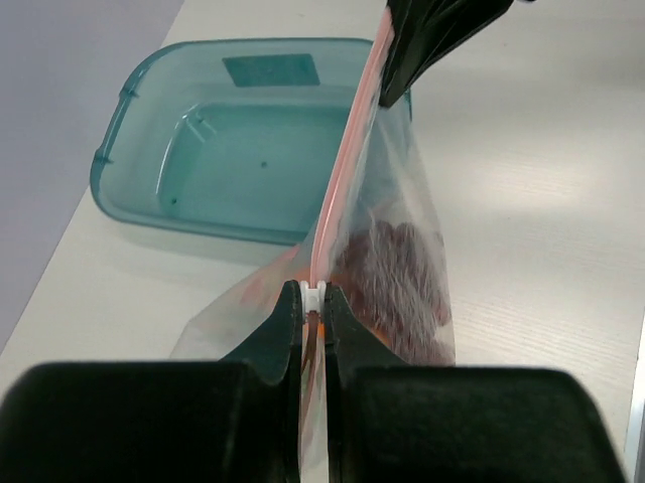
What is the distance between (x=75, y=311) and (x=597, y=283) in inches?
24.23

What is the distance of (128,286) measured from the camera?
1.668 feet

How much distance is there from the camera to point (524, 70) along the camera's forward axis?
473 millimetres

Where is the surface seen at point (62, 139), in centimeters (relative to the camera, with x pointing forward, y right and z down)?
(52.5, -35.2, -14.3)

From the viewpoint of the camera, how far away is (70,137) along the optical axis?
1.748 feet

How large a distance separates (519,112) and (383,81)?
13.83 inches

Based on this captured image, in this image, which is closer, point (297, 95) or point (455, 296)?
point (455, 296)

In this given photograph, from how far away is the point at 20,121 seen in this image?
0.471 meters

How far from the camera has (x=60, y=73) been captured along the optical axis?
501 mm

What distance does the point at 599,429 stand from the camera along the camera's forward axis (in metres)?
0.032

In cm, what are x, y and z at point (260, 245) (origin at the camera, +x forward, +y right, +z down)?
(48.1, -7.7, 0.0)

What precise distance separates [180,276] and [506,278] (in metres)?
0.380

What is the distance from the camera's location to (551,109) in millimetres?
450

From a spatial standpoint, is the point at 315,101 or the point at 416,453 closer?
the point at 416,453

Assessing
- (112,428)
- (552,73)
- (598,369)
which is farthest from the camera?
(552,73)

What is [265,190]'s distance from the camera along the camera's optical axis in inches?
19.86

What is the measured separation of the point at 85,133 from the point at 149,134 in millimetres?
102
